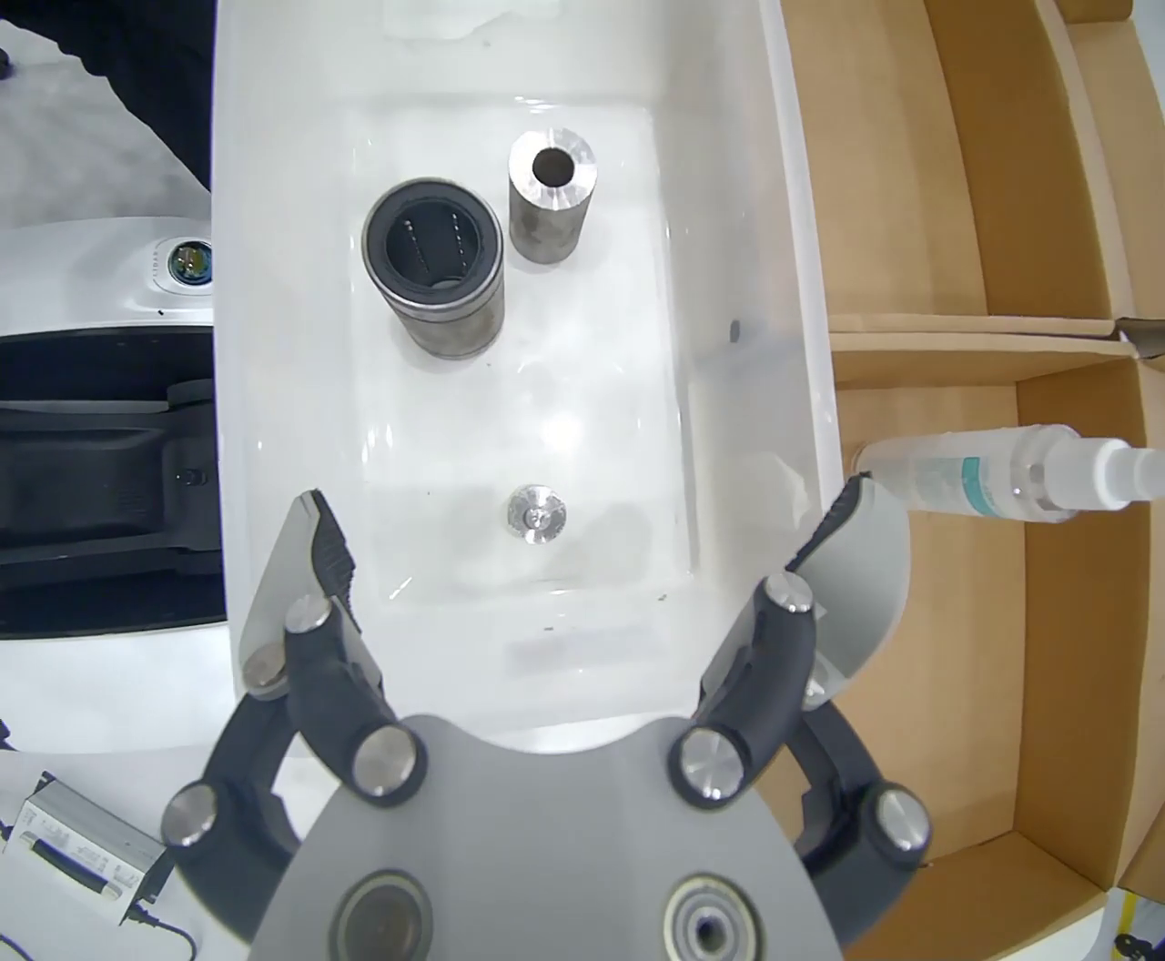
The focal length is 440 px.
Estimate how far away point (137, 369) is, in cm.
47.5
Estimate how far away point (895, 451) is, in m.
0.220
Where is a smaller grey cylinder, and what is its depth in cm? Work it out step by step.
Position in the image: (552, 165)
Endpoints: (510, 196), (591, 196)
Apparent size = 591 − 510 = 81 px
Real size ≈ 3.5 cm
Depth = focal length × real size ÷ apparent size = 440 × 3.5 ÷ 81 = 19.0 cm
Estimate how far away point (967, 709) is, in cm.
25.6
